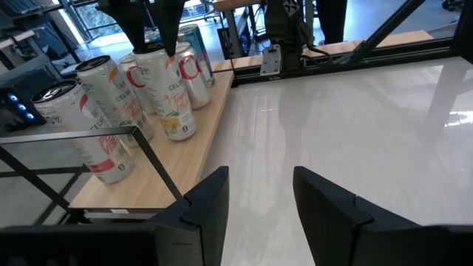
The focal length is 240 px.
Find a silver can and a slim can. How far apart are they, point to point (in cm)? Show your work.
Silver can: pixel (131, 72), depth ≈ 45.3 cm
Slim can: pixel (189, 66), depth ≈ 43.9 cm
Difference in the image plane ≈ 11.3 cm
Depth difference = 45.3 - 43.9 = 1.4 cm
Straight-line distance = √(difference in the image plane² + depth difference²) = √(11.3² + 1.4²) = 11.4 cm
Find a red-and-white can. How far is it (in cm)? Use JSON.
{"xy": [109, 89], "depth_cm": 36.9}
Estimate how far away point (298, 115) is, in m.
0.48
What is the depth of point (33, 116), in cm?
270.2
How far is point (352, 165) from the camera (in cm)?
35.9
